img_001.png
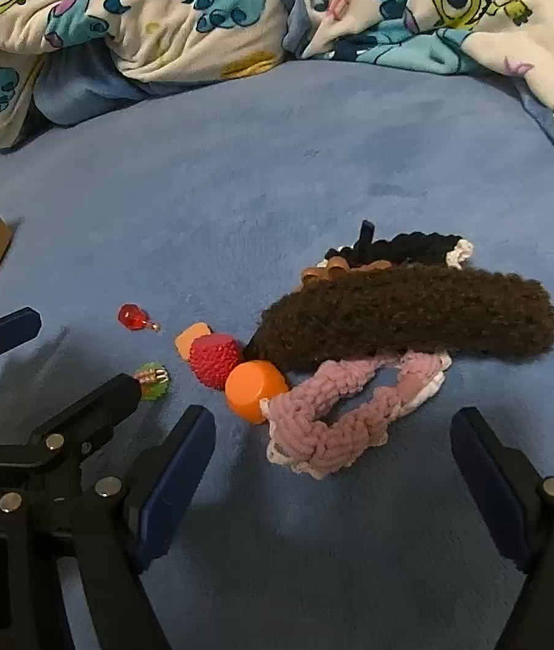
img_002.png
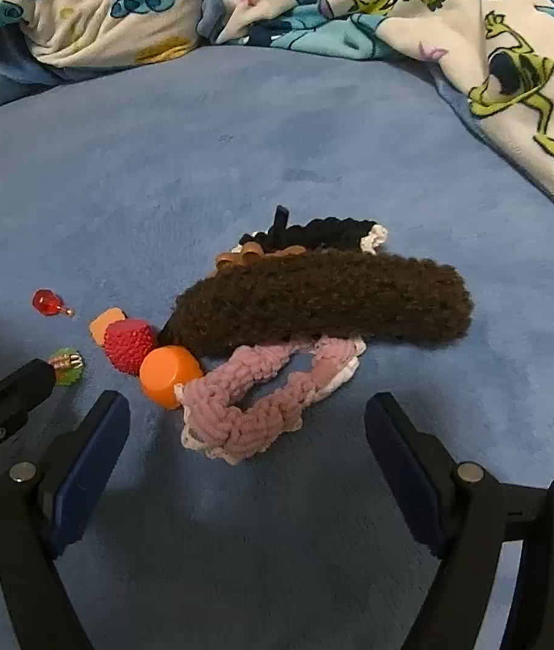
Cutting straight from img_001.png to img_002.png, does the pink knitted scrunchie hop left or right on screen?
Left.
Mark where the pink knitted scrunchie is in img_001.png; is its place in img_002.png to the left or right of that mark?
Left.
